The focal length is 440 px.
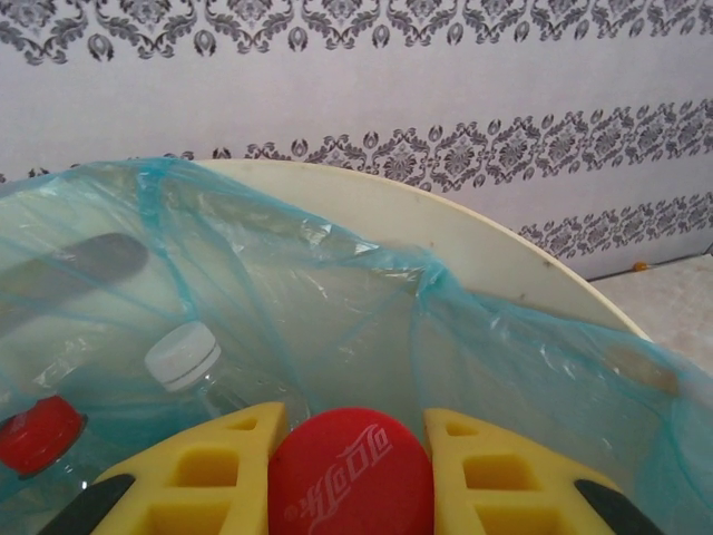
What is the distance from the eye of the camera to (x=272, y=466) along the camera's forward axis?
7.2cm

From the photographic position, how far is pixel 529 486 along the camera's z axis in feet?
0.206

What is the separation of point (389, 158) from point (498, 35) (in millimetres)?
124

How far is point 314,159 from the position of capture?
352 mm

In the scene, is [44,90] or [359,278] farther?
[44,90]

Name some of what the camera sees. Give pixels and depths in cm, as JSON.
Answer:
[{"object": "red-capped bottle", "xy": [350, 483], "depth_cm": 6.5}, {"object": "white-capped bottle", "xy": [184, 359], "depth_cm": 20.7}, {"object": "bin", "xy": [479, 240], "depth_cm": 16.0}]

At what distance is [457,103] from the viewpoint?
362mm

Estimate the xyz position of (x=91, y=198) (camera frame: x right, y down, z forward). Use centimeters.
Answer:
(-10.2, -2.9, 17.2)

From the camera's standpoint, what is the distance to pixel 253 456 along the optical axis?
0.069 metres

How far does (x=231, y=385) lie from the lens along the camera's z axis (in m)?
0.218

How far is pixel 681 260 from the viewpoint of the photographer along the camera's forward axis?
2.173ft

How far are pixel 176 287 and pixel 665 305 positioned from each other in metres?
0.613

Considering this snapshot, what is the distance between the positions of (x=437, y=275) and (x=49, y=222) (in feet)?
0.497

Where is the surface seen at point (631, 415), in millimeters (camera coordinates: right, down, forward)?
(78, 40, 121)

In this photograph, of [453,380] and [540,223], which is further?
[540,223]

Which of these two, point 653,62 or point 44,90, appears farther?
point 653,62

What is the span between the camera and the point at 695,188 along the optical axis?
564mm

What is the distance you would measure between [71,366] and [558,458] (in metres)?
0.208
